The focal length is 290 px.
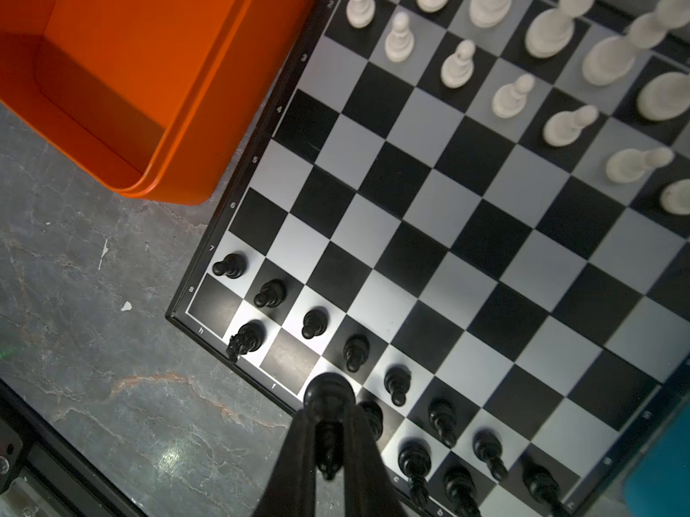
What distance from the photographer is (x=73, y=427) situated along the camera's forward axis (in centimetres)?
23.9

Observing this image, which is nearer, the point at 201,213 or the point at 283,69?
the point at 283,69

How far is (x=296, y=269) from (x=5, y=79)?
0.792 ft

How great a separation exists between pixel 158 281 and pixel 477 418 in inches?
9.40

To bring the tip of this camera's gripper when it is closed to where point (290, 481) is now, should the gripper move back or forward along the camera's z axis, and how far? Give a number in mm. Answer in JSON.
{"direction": "back", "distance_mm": 31}

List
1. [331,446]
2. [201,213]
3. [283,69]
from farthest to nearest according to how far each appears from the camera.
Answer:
1. [201,213]
2. [283,69]
3. [331,446]

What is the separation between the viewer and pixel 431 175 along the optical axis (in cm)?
17.0

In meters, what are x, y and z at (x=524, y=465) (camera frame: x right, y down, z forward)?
(0.104, 0.113, 0.177)

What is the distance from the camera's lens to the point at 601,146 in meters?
0.159

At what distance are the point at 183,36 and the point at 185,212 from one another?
0.116 meters

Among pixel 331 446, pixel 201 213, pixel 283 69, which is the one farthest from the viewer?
pixel 201 213

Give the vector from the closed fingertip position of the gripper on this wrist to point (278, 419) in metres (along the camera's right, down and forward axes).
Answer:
(-0.042, 0.062, 0.118)

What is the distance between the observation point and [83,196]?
0.222m

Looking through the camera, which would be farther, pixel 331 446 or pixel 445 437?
pixel 445 437

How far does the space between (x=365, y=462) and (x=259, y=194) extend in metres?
0.155

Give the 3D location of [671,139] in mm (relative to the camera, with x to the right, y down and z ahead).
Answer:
(162, -56, 155)

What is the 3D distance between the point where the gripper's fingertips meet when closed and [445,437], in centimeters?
9.7

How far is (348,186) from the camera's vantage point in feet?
0.581

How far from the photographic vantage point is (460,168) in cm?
16.8

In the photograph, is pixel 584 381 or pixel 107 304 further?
pixel 107 304

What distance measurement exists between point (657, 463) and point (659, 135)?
16.5 cm

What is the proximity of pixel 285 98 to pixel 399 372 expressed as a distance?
173mm

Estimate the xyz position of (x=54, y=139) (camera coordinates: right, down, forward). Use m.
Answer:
(-0.169, -0.065, 0.157)

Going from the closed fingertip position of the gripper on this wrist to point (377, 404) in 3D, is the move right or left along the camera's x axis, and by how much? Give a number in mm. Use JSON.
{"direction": "right", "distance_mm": 27}

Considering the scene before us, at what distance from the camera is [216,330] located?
0.642 feet

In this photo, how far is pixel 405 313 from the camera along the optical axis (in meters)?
0.178

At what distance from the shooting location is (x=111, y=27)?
20.4 cm
